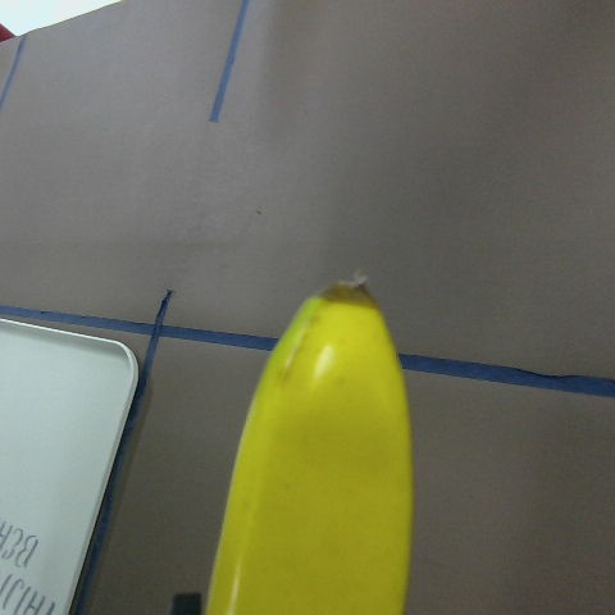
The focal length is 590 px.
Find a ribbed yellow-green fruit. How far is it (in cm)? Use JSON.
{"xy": [315, 541], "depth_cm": 12.2}
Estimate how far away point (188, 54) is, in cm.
61.8
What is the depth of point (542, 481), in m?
0.321
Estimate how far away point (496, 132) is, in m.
0.399
